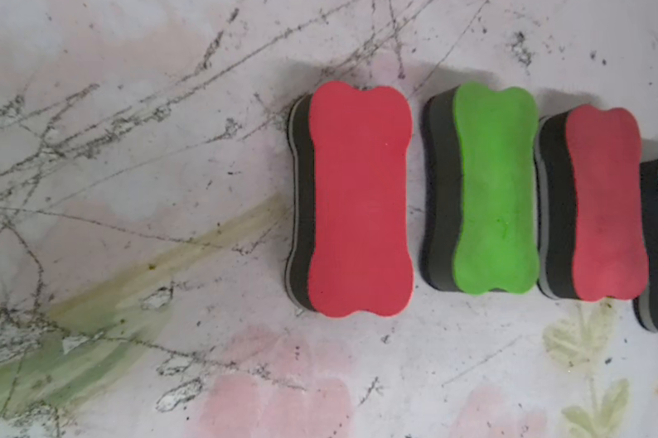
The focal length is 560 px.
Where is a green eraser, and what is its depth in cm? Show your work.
Position in the image: (480, 126)
Edge pixels: (428, 189), (534, 188)
Size in the image = √((534 - 428)² + (189 - 188)²) = 106 px
Physical size ≈ 3.8 cm
Distance from the camera = focal length · physical size / size in the image = 560 · 3.8 / 106 = 20.1 cm
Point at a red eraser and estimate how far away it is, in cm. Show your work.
Position in the image: (358, 122)
Edge pixels: (353, 87), (356, 310)
Size in the image = √((356 - 353)² + (310 - 87)²) = 223 px
Physical size ≈ 6.8 cm
Distance from the camera = focal length · physical size / size in the image = 560 · 6.8 / 223 = 17.1 cm
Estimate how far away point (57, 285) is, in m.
0.17
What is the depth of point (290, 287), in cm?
19.3
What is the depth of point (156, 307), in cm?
18.0
